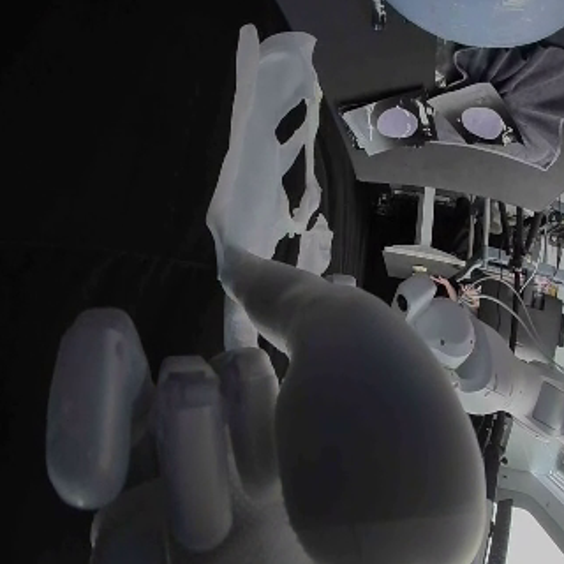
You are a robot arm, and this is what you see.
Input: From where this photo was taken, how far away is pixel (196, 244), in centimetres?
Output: around 58.4 centimetres
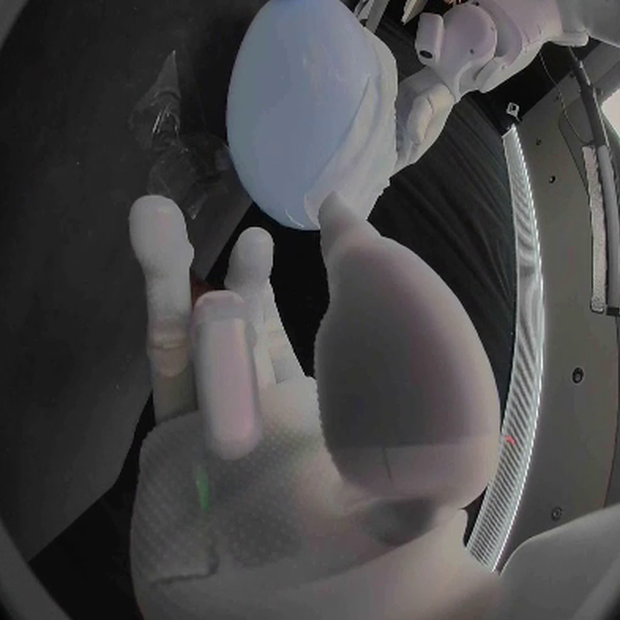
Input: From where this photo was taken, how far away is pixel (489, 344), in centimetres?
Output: around 105.0 centimetres
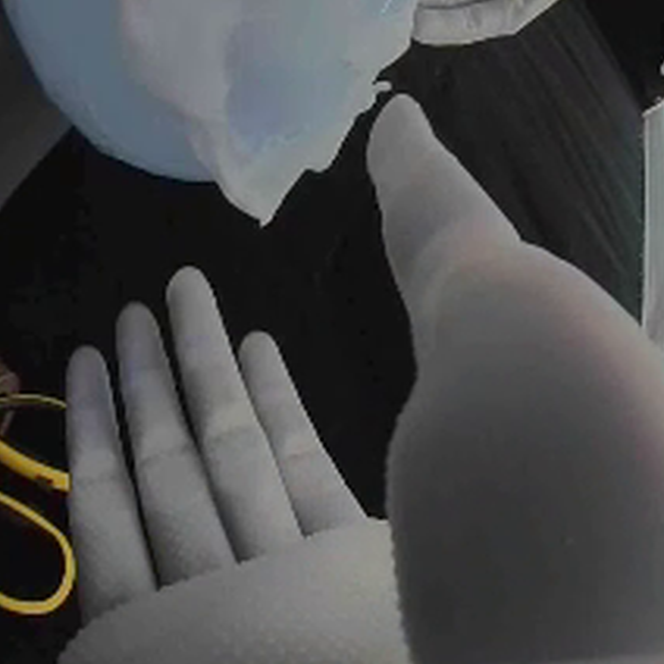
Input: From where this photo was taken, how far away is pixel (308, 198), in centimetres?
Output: around 79.2 centimetres
